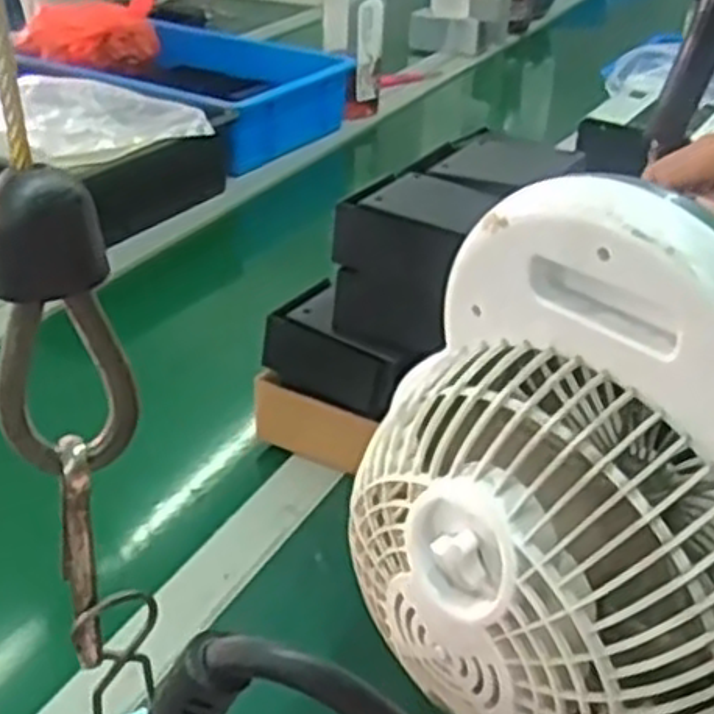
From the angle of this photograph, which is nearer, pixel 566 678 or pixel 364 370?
pixel 566 678

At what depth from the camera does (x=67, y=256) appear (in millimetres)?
117

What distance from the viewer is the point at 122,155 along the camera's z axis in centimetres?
98.4

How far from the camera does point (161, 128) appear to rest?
102.1 cm

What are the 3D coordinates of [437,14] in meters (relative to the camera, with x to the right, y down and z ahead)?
(0.142, -0.607, 1.759)

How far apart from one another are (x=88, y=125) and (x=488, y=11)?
0.975m

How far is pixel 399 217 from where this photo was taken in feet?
1.964

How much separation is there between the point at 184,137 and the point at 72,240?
0.950m

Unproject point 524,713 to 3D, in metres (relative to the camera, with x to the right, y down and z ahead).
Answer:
(0.069, 0.147, 0.404)

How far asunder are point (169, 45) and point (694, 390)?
50.44 inches

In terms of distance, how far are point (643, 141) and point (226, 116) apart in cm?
46.7

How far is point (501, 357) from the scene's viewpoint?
0.438 meters

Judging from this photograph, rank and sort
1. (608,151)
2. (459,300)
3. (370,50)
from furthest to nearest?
1. (370,50)
2. (608,151)
3. (459,300)

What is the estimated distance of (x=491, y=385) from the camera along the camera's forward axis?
16.69 inches

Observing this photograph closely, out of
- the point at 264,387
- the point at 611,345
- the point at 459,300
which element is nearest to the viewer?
the point at 611,345

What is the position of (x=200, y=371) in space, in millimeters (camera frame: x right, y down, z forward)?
(-197, 19, 1236)

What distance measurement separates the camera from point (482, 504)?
0.389 metres

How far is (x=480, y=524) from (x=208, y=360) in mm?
885

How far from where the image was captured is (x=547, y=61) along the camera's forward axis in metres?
2.137

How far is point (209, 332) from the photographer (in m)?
1.233

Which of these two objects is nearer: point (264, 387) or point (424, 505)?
point (424, 505)

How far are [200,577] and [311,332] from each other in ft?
0.561

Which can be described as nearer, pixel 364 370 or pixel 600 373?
pixel 600 373
